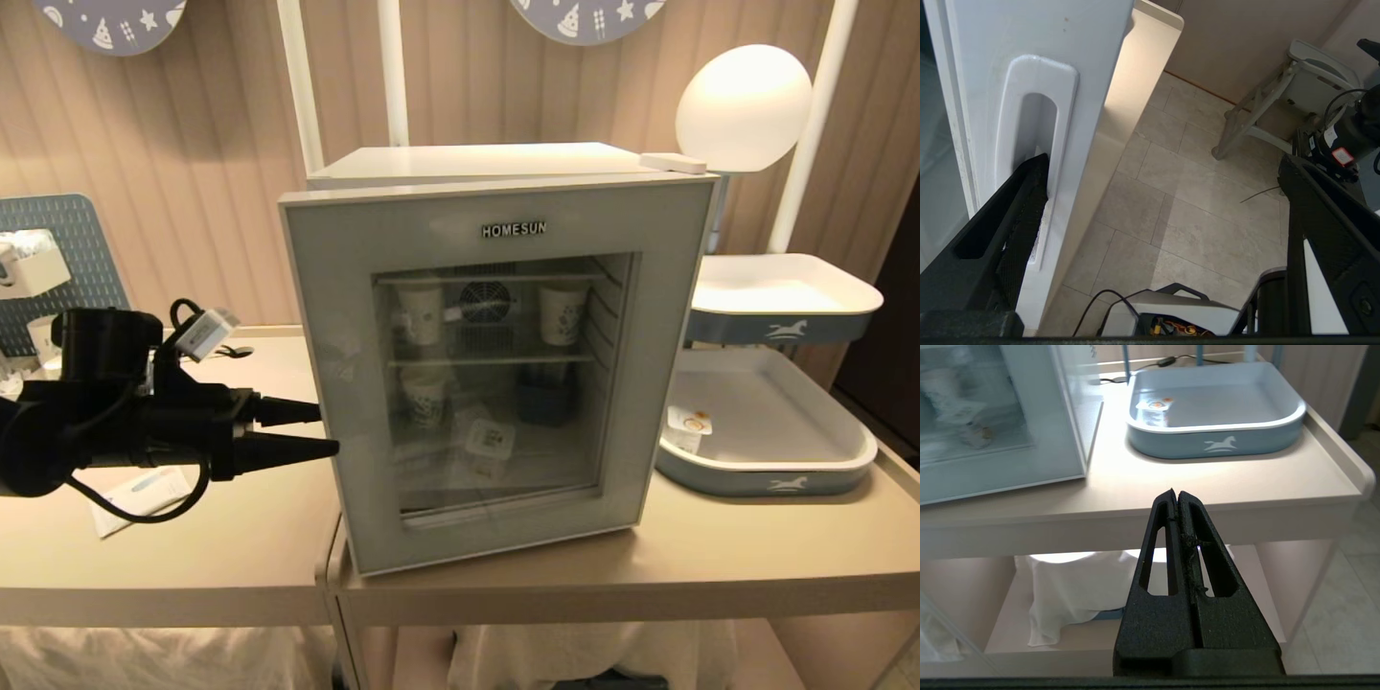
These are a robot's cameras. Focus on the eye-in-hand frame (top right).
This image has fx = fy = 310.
Please report the distance between the lens and the spot at 1203,88. Use feet. Leave out the unit.
7.5

In this picture, how far from the camera is the spot at 1134,65? Use feet. Leave out the unit.
2.3

Between the spot at 1254,182 and the spot at 1134,65, what's the distance? Use feet. Leave out the unit.
5.3

Please tell me the depth of the spot at 1254,182 as seen from the camera. Use feet. Leave out the unit.
6.9

